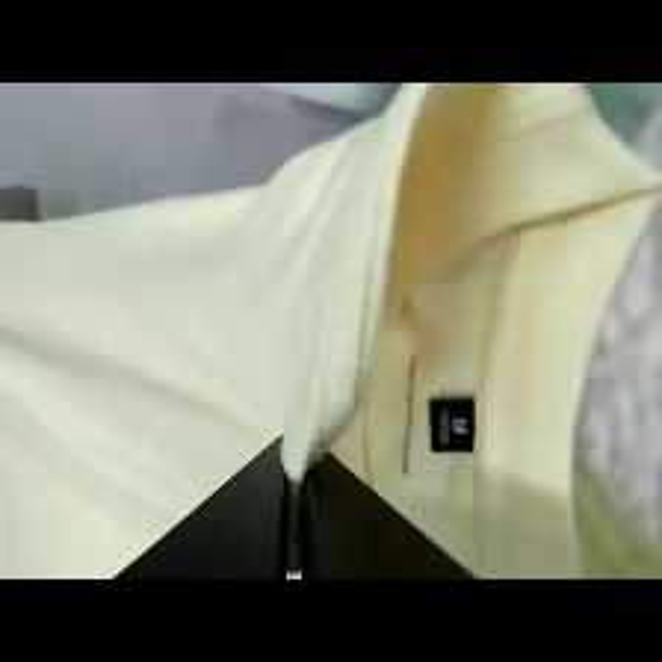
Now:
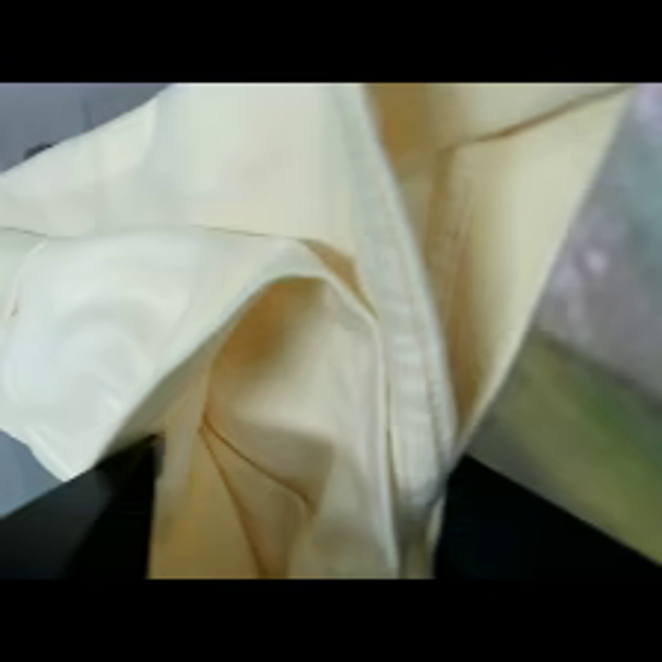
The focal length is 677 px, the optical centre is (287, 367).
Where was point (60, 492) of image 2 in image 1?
on the gripper
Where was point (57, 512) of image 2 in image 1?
on the gripper
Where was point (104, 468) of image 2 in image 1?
on the gripper
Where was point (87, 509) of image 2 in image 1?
on the gripper
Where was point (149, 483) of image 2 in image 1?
on the gripper
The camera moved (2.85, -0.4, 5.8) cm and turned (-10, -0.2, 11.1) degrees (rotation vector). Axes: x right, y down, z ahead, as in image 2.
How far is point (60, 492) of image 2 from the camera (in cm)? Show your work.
Same point in image 1: it moves with the camera, so can't triangulate
Estimated depth ≈ 13.0 cm
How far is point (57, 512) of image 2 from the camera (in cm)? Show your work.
Same point in image 1: it moves with the camera, so can't triangulate
Estimated depth ≈ 12.1 cm
